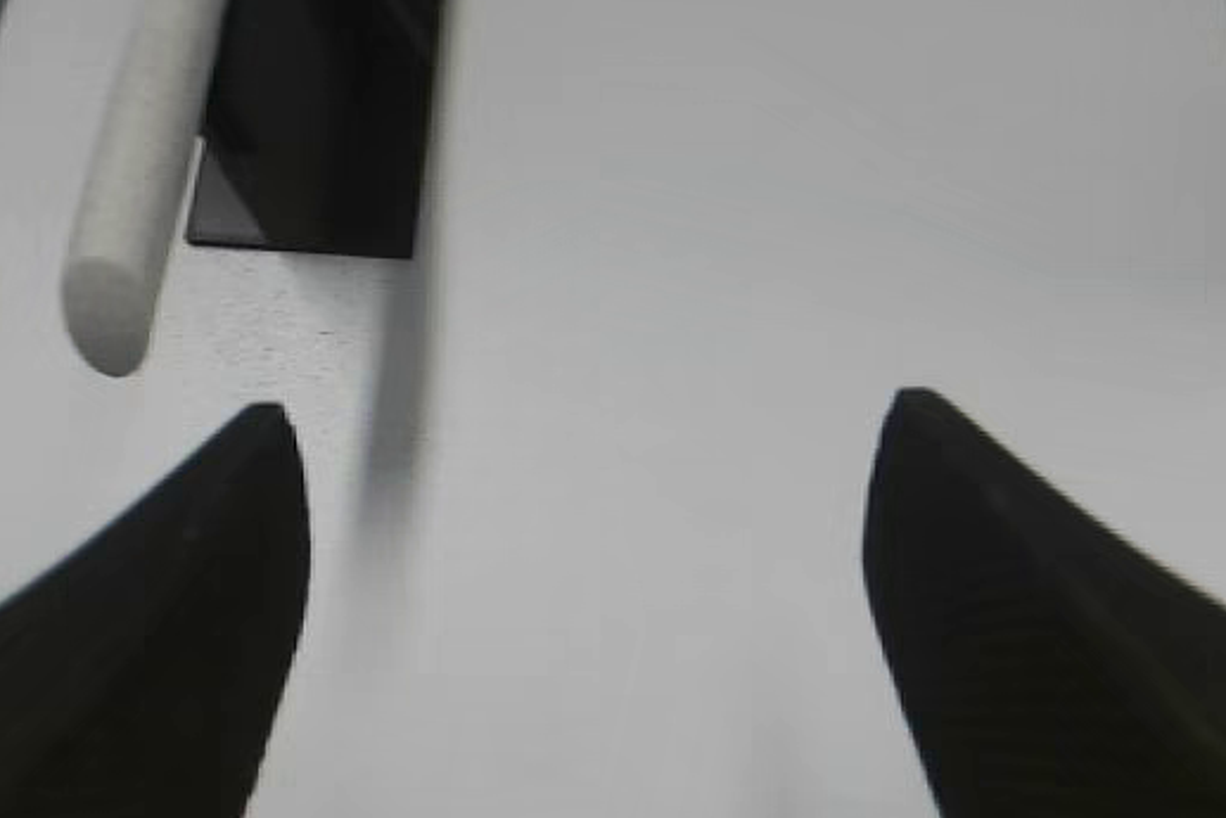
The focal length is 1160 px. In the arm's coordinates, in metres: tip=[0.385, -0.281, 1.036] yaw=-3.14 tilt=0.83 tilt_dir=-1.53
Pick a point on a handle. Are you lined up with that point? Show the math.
Handle: at (138, 169)
Where the gripper would land if lowered vertically: (614, 661)
Offset right in the picture ≈ -0.100 m
Offset up in the picture ≈ 0.092 m
Picture right, in the arm's axes = (cos(yaw), sin(yaw)) = (cos(-3.14), sin(-3.14)) = (-1.000, -0.002)
Picture up, in the arm's axes = (-sin(yaw), cos(yaw)) = (0.002, -1.000)
Move = offset right × picture right + offset up × picture up = -0.100 × (-1.000, -0.002) + 0.092 × (0.002, -1.000) = (0.100, -0.092) m
Target = tip + move = (0.385, -0.281) + (0.100, -0.092) = (0.485, -0.373) m
Distance to move = √(0.100² + (-0.092)²) = 0.136 m
Lined up (within 0.02 m)? 0.136 ≥ 0.02, so no
